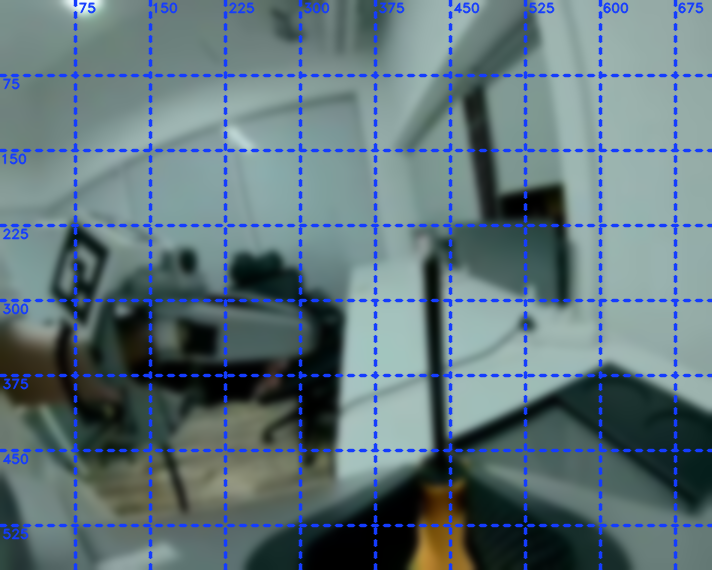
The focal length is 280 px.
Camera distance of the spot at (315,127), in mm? 2602 mm.
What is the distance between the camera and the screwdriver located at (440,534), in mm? 89 mm.
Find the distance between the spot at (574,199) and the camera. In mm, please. 566 mm.
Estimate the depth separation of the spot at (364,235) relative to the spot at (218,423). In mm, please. 685 mm.
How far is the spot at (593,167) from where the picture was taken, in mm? 496 mm.
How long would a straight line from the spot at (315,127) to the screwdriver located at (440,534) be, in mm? 2982 mm.
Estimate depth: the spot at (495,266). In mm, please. 961 mm.
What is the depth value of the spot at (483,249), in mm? 1037 mm.
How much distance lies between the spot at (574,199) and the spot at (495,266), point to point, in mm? 424 mm.
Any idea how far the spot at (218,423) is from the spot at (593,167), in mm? 2633 mm.
